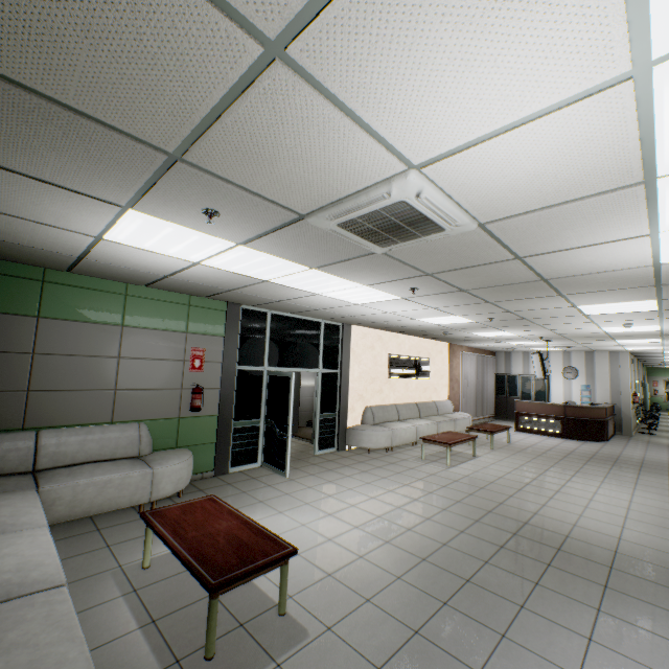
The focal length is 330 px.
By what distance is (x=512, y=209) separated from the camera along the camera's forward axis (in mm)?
2412

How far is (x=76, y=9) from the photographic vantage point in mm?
1162

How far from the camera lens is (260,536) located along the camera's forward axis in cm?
307

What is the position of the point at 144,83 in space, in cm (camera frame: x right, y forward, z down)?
(-83, 146, -109)

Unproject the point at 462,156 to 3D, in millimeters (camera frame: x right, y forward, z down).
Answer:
(707, 1848, -984)

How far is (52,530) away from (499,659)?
4.87 metres

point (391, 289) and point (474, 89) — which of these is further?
point (391, 289)

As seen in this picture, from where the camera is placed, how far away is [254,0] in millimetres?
1105

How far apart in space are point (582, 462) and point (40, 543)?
416 inches

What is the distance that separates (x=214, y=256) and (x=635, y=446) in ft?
45.8

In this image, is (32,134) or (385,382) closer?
(32,134)

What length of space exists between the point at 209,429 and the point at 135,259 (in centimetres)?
343

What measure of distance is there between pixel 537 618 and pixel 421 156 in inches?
152

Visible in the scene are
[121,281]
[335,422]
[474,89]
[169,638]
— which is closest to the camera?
[474,89]

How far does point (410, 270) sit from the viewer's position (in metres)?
3.96

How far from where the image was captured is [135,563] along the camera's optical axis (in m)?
3.44

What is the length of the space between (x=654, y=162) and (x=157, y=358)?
6.20 meters

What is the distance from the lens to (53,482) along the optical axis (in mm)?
3961

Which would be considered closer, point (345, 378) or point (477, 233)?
point (477, 233)

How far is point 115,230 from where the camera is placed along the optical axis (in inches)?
124

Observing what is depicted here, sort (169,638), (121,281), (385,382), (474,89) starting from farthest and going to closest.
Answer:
(385,382) > (121,281) > (169,638) > (474,89)

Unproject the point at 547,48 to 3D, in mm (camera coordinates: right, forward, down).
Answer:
(778, 1223, -1045)

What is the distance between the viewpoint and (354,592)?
10.4 feet
